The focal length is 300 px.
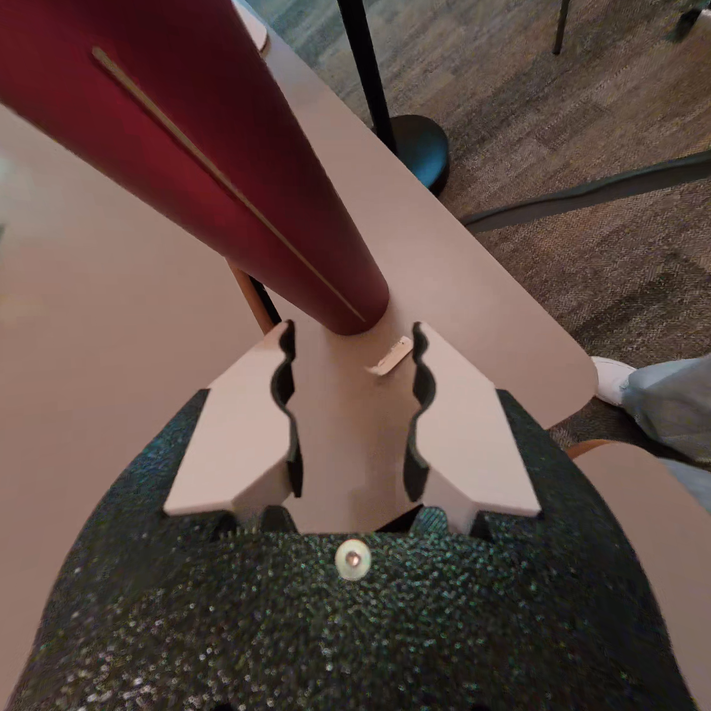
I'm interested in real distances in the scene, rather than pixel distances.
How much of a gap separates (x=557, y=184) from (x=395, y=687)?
1197mm

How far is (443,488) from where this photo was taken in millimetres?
67

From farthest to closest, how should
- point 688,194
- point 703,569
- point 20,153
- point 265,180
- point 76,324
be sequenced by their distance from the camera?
1. point 688,194
2. point 20,153
3. point 76,324
4. point 703,569
5. point 265,180

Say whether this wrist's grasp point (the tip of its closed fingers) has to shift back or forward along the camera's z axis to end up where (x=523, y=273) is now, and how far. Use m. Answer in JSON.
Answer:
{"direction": "forward", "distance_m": 0.734}

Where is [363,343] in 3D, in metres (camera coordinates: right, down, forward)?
(0.006, -0.009, 0.227)

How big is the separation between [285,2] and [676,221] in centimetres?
203.7

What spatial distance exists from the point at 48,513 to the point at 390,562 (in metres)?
0.423

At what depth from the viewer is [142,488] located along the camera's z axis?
0.212 feet

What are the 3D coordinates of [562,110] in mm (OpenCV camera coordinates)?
(654, -772, 942)

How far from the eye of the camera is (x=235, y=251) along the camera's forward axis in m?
0.118

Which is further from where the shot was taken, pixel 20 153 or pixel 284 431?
pixel 20 153

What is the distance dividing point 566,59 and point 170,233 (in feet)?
4.508

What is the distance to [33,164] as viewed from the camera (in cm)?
47.4

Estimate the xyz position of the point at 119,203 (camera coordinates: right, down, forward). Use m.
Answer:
(-0.294, -0.189, 0.372)

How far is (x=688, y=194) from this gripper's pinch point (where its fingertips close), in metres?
1.157

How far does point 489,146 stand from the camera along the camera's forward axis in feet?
3.288

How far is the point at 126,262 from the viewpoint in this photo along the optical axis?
0.344 metres

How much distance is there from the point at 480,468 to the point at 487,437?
11mm

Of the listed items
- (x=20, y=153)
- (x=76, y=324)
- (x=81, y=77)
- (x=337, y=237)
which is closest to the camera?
(x=81, y=77)

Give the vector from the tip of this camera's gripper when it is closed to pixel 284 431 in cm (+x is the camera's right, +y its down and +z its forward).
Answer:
(-1.9, 3.4, -7.4)

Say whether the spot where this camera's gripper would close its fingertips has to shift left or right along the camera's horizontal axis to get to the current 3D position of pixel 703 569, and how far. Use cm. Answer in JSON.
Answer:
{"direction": "right", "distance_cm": 18.8}

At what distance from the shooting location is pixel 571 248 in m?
0.857

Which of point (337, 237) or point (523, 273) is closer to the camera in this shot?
point (337, 237)

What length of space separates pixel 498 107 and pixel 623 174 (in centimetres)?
45.9

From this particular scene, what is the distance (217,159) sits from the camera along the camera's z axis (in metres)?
0.083

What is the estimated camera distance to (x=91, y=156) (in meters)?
0.075
